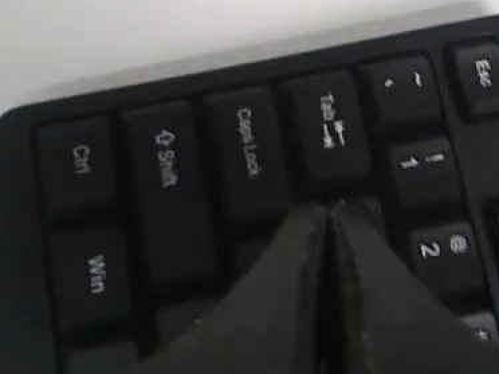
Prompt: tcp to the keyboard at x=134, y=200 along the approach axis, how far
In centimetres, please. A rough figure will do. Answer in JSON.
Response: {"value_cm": 3}

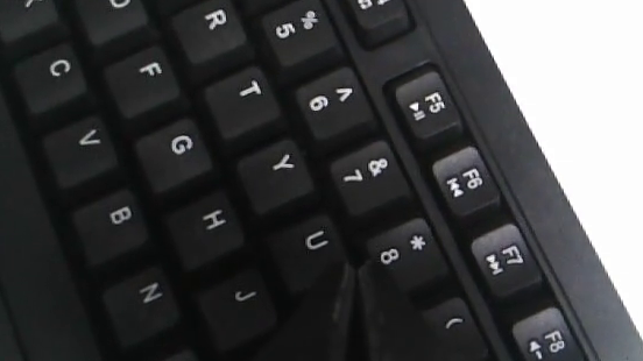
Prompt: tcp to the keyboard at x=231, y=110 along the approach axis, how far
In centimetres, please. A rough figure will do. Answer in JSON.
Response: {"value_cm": 3}

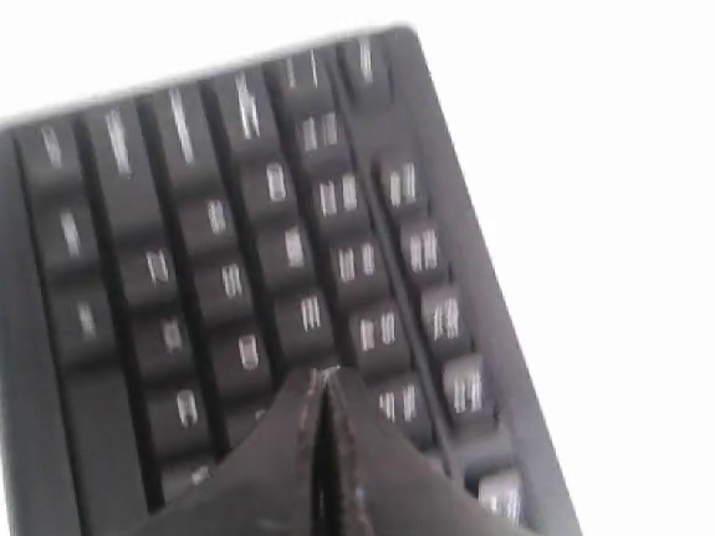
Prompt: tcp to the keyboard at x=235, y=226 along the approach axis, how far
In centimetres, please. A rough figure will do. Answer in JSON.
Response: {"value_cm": 7}

